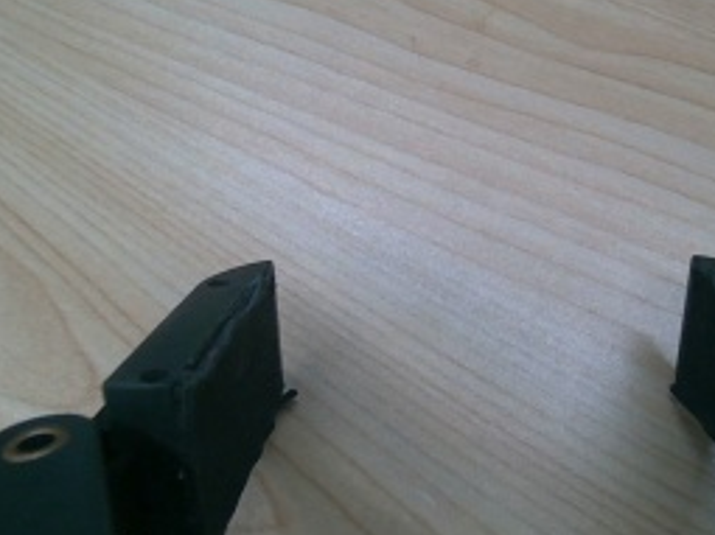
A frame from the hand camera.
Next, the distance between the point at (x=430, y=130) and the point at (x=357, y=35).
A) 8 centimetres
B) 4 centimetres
B)

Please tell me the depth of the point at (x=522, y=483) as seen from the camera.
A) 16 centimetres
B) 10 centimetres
B)

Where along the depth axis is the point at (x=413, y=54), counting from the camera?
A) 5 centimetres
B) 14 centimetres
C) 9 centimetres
B)

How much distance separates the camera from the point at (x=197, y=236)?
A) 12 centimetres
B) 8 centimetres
A)

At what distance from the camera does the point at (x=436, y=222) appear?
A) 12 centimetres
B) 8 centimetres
A)

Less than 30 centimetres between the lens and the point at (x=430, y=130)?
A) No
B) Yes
B)

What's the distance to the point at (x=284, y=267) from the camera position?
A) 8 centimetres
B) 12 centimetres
B)

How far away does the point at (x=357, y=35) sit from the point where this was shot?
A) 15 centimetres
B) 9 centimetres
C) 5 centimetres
A)

